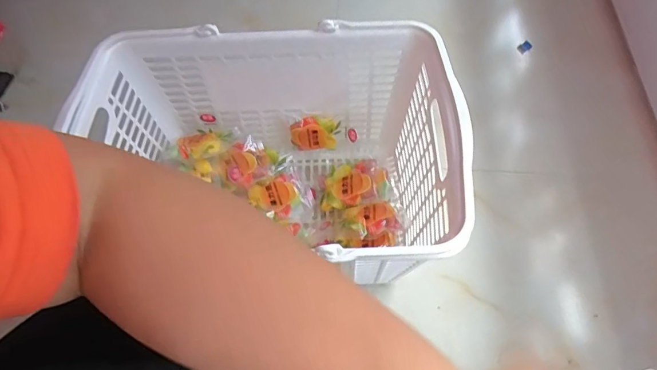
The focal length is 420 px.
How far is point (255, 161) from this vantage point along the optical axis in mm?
646

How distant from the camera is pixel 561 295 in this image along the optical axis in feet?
1.958

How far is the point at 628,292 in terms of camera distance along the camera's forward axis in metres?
0.586

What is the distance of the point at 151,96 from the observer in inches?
24.30

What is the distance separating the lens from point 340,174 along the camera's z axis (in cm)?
65.0

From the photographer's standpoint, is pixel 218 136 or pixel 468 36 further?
pixel 468 36

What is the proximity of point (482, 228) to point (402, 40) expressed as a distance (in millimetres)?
301

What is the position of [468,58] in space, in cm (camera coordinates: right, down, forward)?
(34.6, -31.2, 104.7)

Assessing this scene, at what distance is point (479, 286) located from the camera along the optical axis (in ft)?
2.005

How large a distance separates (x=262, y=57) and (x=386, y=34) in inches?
6.42

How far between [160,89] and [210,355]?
50.9cm

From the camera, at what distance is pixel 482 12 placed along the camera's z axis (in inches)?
40.70

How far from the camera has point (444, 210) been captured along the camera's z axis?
0.453 m

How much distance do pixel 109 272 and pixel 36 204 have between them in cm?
4.2

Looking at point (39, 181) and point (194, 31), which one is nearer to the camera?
point (39, 181)

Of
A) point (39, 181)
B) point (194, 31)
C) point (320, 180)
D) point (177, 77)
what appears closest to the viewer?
point (39, 181)

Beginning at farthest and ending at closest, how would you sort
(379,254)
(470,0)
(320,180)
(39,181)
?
(470,0) > (320,180) > (379,254) > (39,181)

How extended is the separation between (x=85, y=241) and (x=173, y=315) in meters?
0.050

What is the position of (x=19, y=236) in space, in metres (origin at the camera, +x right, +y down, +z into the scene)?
(-0.123, 0.021, 0.168)

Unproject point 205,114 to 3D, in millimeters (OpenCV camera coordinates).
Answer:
(-190, -109, 651)

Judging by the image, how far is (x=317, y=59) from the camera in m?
0.564

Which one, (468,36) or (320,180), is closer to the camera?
(320,180)

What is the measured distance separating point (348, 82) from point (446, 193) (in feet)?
0.762
